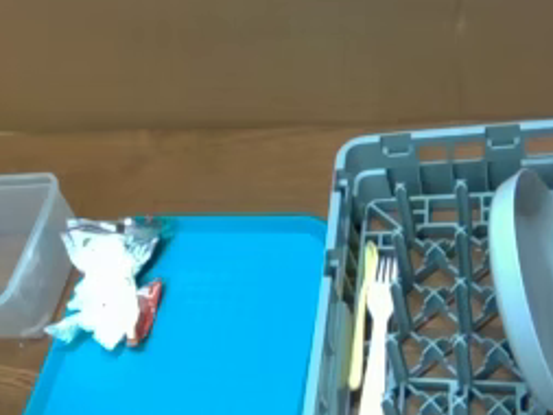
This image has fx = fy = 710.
Seen from the camera, pixel (145,62) lies at a depth of 893 mm.
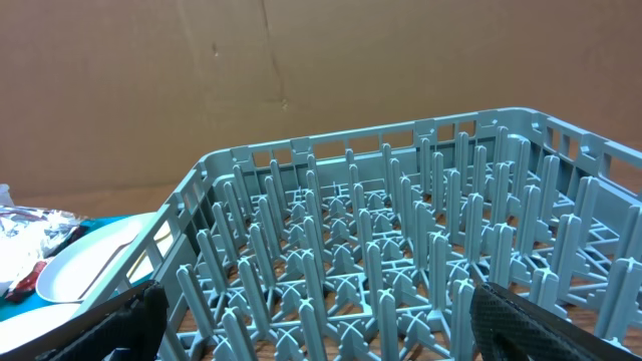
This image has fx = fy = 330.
Seen from the camera, pixel (352,45) lies at a depth of 543 mm.
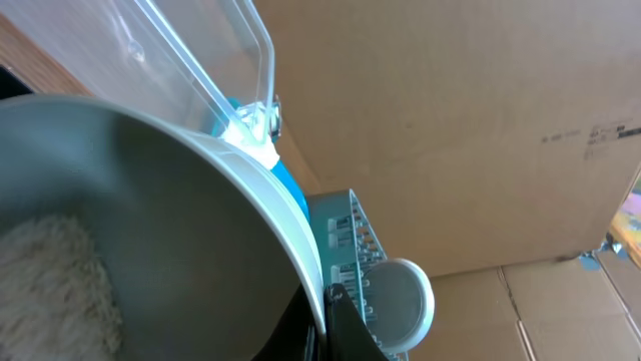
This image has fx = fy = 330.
Seen from the camera, pixel (222,322) lies at a depth of 127 mm.
